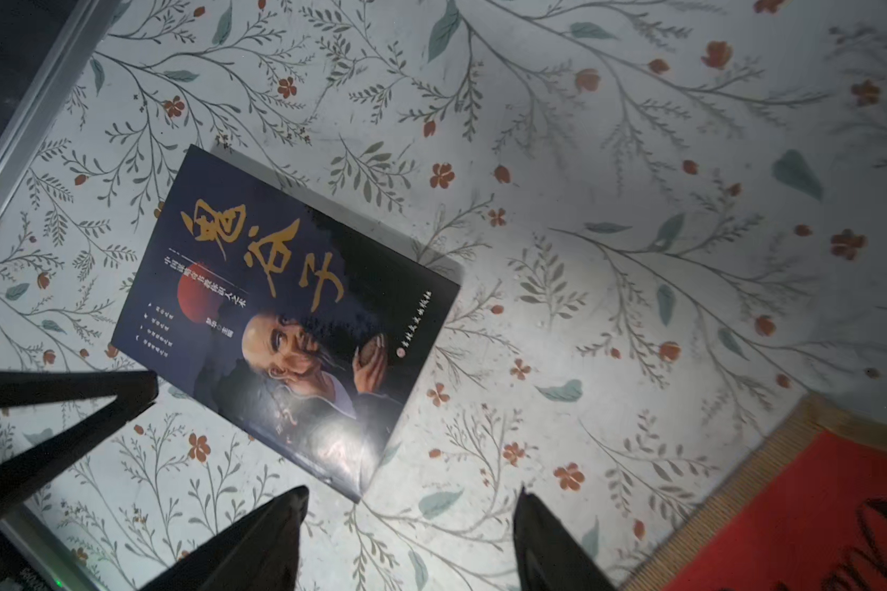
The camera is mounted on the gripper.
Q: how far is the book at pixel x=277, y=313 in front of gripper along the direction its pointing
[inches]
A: 6.0 in.
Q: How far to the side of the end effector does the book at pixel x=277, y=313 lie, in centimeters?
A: Left: 9.4 cm.
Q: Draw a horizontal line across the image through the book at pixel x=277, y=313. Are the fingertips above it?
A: No.
